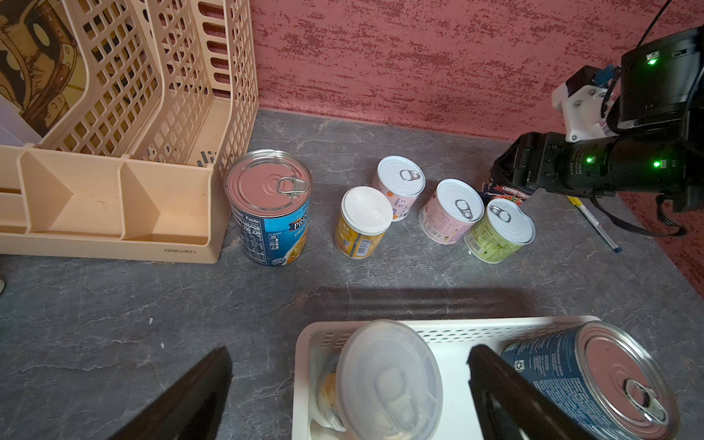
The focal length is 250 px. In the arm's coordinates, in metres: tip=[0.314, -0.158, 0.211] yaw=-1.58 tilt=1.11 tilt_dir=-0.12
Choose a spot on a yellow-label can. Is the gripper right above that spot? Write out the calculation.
Yellow-label can: pixel (392, 385)
Where the gripper would land: (308, 391)
Gap right in the image ≈ 0.039 m
Gap up in the image ≈ -0.004 m
Image right, in the arm's axes = (cos(yaw), sin(yaw)) = (cos(-1.58), sin(-1.58)) = (-0.009, -1.000)
Image up, in the arm's axes = (-sin(yaw), cos(yaw)) = (1.000, -0.009)
Move = gap right × image right + gap up × image up = 0.039 × (-0.009, -1.000) + (-0.004) × (1.000, -0.009) = (-0.004, -0.039) m
New position = tip + move = (0.314, -0.158) + (-0.004, -0.039) = (0.310, -0.197) m
Length of the move = √((-0.004)² + (-0.039)²) = 0.039 m
Lined up (within 0.02 m)? 0.039 ≥ 0.02, so no
